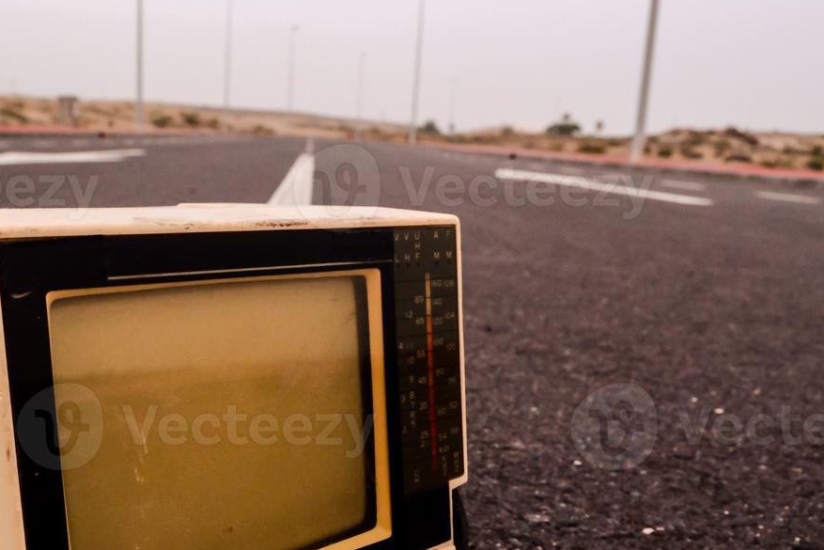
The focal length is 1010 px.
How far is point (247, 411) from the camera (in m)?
0.283
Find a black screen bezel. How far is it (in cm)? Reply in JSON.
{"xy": [46, 482], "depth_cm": 23.2}
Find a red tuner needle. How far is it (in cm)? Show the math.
Pixel: (431, 377)
Edge pixels: (427, 273), (435, 471)
Apparent span = √((435 − 427)² + (471 − 273)²) = 198 px
True span ≈ 6.2 cm
Distance from the camera = focal length × true span ÷ apparent span = 1010 × 6.2 ÷ 198 = 31.6 cm
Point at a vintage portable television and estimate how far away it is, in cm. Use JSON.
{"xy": [120, 462], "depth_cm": 25.9}
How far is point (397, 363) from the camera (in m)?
0.301
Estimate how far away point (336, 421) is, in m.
0.302
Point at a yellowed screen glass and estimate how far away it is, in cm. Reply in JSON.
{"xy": [213, 436], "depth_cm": 27.7}
